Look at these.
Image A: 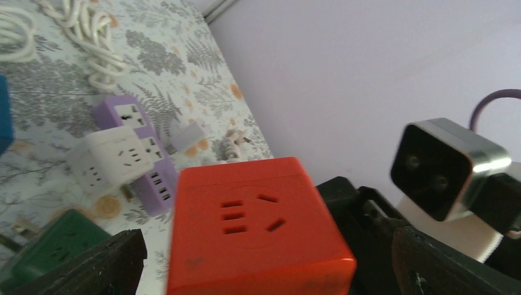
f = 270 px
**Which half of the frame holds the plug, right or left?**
Left

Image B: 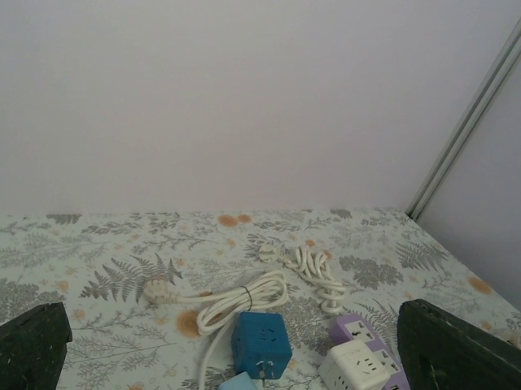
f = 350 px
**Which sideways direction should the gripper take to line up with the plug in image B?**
Right

